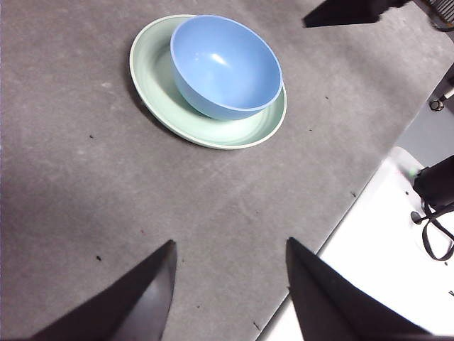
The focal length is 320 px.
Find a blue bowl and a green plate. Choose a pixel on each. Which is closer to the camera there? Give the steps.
Blue bowl: at (228, 74), depth ≈ 43.4 cm
Green plate: at (150, 63), depth ≈ 38.7 cm
Depths: 38.7 < 43.4
Closer: green plate
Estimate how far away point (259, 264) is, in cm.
33.9
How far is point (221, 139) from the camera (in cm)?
38.8
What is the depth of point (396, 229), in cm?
43.8
